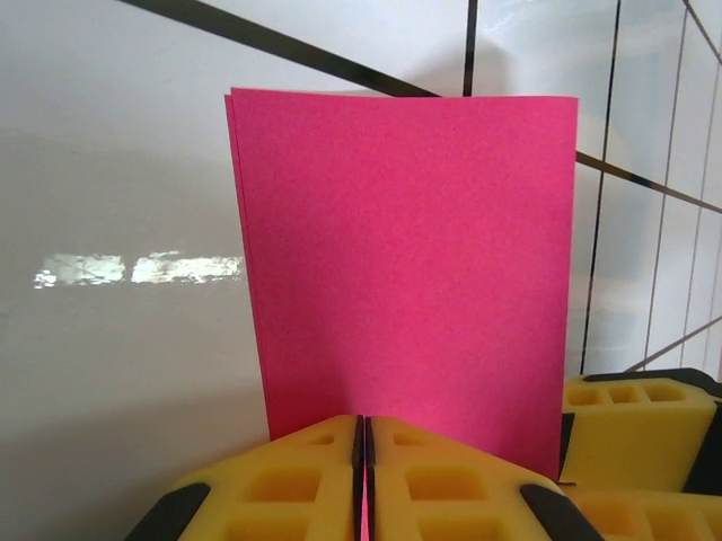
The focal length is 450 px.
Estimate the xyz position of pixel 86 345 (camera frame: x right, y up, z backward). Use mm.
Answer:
(-38, -10, -61)

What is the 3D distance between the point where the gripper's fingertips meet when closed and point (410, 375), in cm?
2.0

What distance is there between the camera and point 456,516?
0.058 meters

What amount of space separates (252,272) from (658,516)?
0.350 feet

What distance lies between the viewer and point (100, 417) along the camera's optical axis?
63 millimetres

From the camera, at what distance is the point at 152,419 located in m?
0.069

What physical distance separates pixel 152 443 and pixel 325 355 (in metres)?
0.035

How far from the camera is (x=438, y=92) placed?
0.106 meters

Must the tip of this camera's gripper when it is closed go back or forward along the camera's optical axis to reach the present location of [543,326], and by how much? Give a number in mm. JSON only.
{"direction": "forward", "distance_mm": 29}

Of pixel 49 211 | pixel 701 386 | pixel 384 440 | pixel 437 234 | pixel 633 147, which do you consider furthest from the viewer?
pixel 633 147

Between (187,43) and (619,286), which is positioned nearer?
(187,43)

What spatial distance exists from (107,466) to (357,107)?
0.246 feet

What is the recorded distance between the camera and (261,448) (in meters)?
0.075

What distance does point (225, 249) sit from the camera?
0.074 meters

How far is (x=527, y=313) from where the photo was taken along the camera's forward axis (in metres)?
0.120

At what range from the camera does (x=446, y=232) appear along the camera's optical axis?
0.345ft

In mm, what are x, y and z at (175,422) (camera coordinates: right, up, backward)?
(-29, -24, -71)

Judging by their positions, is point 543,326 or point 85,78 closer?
point 85,78

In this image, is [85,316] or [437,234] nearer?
[85,316]

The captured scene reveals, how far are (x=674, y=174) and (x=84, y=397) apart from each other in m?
0.310

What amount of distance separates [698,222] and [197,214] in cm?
37.2

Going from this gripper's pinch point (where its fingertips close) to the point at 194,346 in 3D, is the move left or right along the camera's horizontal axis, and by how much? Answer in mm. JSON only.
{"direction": "left", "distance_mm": 28}

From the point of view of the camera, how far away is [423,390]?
11.0cm

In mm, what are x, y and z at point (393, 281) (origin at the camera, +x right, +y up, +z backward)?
(8, -2, -100)

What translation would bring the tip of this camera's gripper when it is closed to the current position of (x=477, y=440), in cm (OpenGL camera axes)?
(3.1, -1.2, -2.8)

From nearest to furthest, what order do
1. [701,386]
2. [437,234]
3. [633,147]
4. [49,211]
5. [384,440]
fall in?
[49,211], [384,440], [437,234], [701,386], [633,147]

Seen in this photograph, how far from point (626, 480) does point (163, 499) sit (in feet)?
0.476
